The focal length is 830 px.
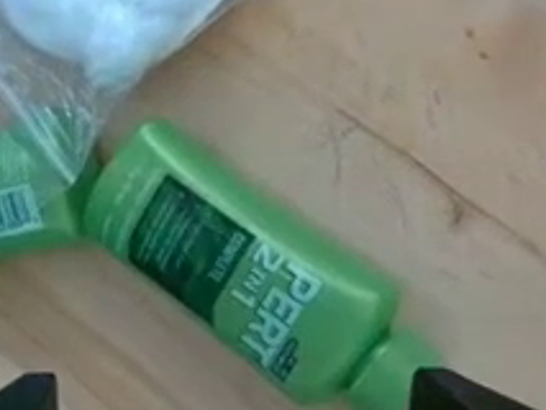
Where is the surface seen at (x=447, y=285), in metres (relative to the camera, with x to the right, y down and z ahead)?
(0.042, 0.020, 0.213)

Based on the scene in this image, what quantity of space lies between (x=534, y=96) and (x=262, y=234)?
0.237ft

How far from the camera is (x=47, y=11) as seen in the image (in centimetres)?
22.0

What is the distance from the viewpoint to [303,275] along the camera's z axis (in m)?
0.197

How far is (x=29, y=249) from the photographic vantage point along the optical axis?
0.228 meters

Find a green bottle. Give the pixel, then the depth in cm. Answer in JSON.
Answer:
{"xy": [239, 280], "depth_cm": 20.1}

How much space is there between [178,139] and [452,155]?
0.068 metres

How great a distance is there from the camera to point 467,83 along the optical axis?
214 millimetres

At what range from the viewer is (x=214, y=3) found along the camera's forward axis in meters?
0.218

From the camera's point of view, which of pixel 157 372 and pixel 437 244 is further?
pixel 157 372

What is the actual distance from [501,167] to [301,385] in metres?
0.071

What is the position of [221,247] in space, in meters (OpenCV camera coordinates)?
(-0.013, 0.010, 0.203)

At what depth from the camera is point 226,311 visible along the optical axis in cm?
20.3

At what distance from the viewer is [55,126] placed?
0.221 meters

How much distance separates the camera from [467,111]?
214mm

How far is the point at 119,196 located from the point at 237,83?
0.047 metres
